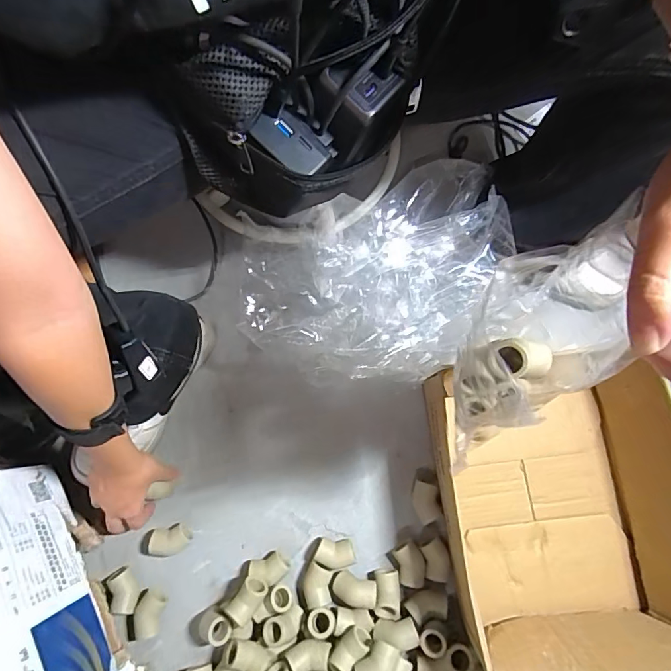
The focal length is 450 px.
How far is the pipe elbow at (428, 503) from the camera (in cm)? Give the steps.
Endpoints: (419, 480), (426, 526)
Actual size ≈ 5.6 cm
Size in pixels = √((426 − 419)² + (526 − 480)²) = 47 px
Depth = focal length × actual size ÷ size in pixels = 450 × 5.6 ÷ 47 = 53.6 cm
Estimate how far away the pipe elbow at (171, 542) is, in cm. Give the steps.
Endpoints: (146, 546), (192, 535)
Actual size ≈ 5.7 cm
Size in pixels = √((192 − 146)² + (546 − 535)²) = 47 px
Depth = focal length × actual size ÷ size in pixels = 450 × 5.7 ÷ 47 = 54.6 cm
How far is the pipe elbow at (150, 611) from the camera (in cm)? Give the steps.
Endpoints: (154, 590), (140, 641)
Actual size ≈ 6.2 cm
Size in pixels = √((154 − 140)² + (641 − 590)²) = 53 px
Depth = focal length × actual size ÷ size in pixels = 450 × 6.2 ÷ 53 = 52.6 cm
